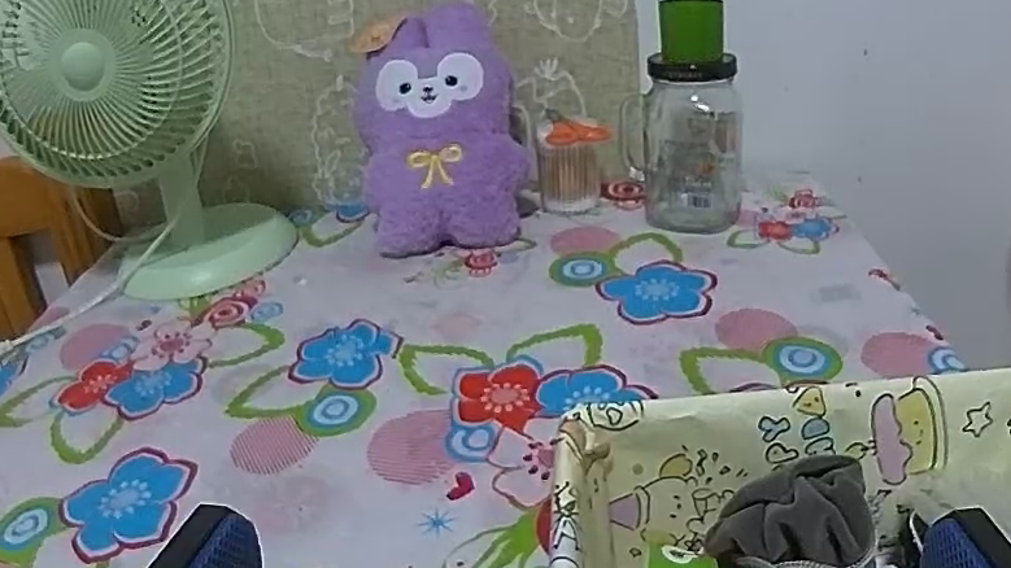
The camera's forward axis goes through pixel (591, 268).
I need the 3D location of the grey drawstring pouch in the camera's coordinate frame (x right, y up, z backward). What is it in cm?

(6.9, -7.8, -25.2)

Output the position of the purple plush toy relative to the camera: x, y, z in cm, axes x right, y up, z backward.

(-11.8, 12.6, -63.6)

